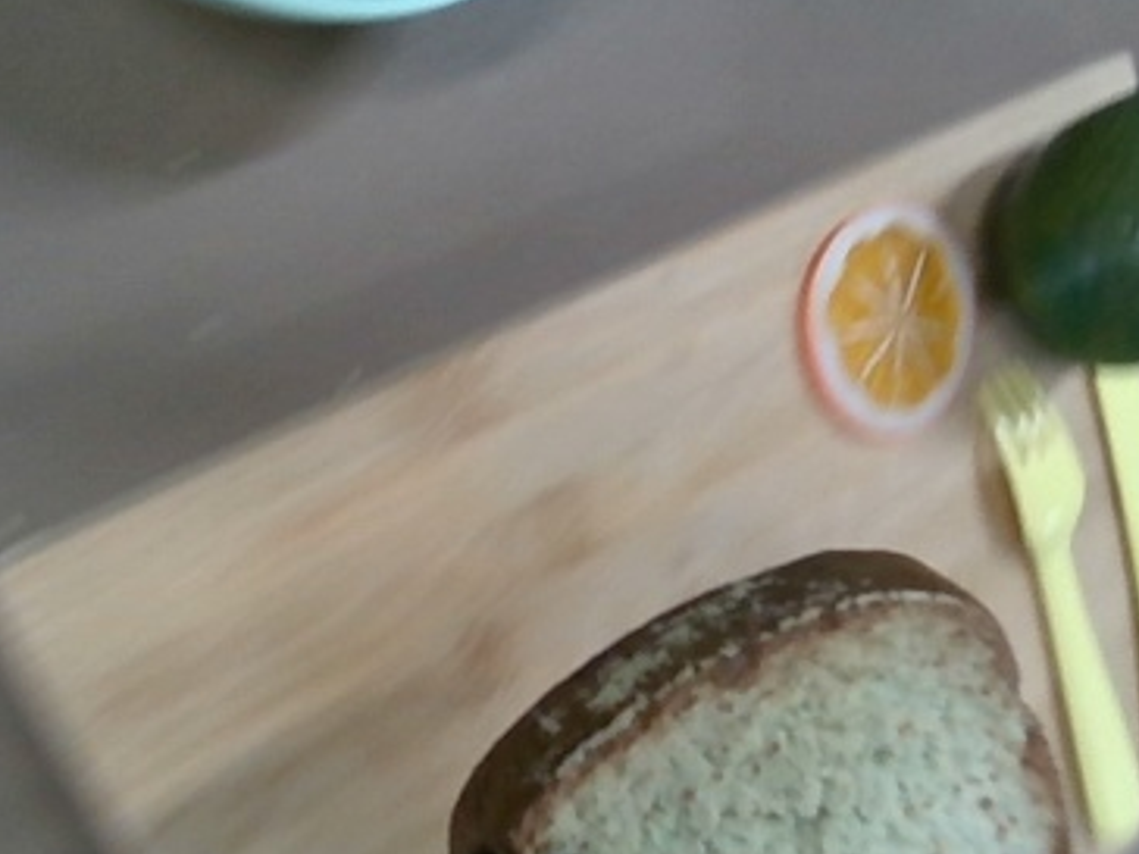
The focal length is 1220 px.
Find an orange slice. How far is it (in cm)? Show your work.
Location: (887, 301)
Opposite edges: (887, 208), (887, 436)
Size in pixels = 436 - 208 = 228 px
True size ≈ 5.8 cm
Depth = focal length · true size / size in pixels = 1220 · 5.8 / 228 = 31.0 cm
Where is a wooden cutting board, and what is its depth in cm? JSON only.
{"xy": [267, 661], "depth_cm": 24.4}
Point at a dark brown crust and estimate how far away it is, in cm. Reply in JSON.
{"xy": [718, 633], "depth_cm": 17.6}
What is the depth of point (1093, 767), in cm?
36.8
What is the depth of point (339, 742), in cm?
25.3
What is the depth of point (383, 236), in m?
0.260
